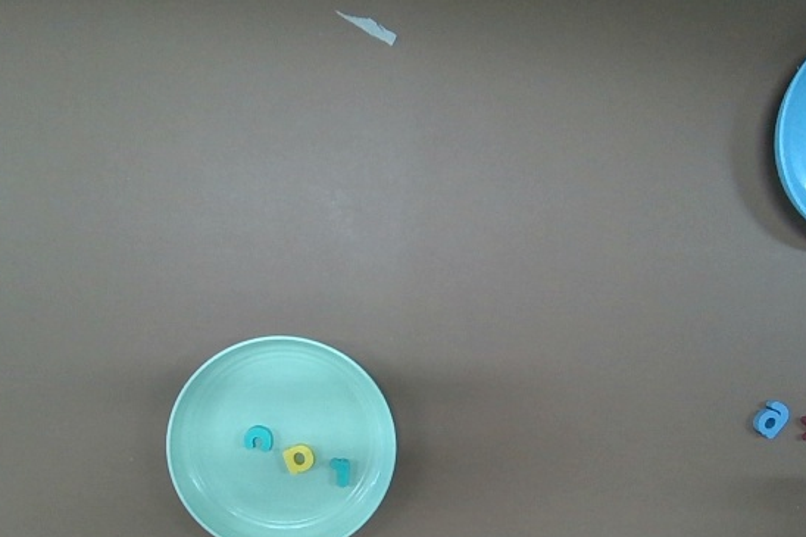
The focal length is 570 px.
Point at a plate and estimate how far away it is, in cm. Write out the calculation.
Location: (293, 386)
Endpoints: (166, 447), (394, 447)
Apparent size = 394 − 166 = 228 px
Actual size ≈ 19.7 cm
Distance = focal length × actual size ÷ apparent size = 570 × 19.7 ÷ 228 = 49.2 cm
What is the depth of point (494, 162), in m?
0.496
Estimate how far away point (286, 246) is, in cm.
49.8
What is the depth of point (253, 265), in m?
0.499
